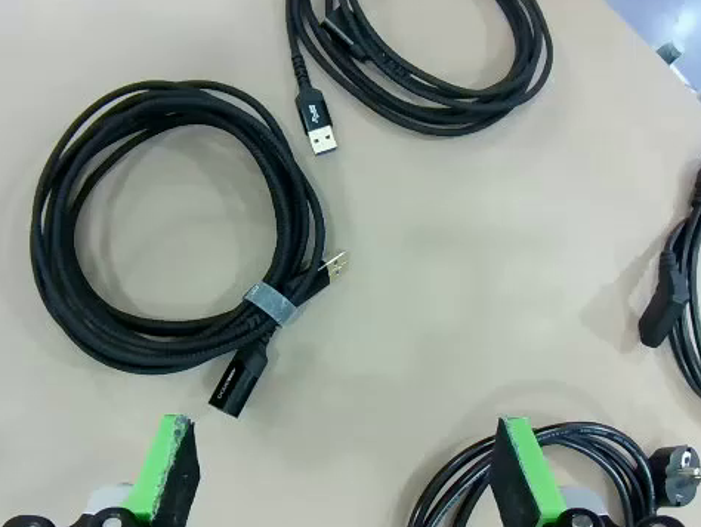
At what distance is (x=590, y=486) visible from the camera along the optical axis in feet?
0.900

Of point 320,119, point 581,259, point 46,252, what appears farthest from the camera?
point 581,259

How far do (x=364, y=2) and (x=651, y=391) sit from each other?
0.296 meters

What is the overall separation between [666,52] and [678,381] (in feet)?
4.861

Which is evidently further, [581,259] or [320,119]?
[581,259]

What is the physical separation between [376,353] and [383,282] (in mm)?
36

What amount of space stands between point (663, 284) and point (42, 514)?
0.365m

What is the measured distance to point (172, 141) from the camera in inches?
10.01

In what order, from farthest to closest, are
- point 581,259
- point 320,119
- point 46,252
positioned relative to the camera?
point 581,259 → point 320,119 → point 46,252

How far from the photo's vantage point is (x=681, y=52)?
4.763 ft

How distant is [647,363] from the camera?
0.295 meters

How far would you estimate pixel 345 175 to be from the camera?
0.889 feet

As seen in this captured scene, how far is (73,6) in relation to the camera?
253 millimetres

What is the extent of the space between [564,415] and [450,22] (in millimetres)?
241

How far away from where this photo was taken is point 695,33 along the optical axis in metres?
1.528

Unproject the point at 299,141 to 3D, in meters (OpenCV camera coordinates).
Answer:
(-0.026, -0.063, 0.269)

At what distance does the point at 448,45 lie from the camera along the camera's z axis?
0.298 meters

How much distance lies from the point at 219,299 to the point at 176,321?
0.078 feet

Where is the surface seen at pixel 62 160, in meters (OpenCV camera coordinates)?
(-0.136, -0.050, 0.224)

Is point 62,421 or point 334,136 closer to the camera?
point 62,421

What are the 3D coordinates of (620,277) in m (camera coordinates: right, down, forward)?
(0.166, 0.007, 0.299)

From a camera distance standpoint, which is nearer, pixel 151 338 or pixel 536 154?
pixel 151 338

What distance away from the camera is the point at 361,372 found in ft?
0.844
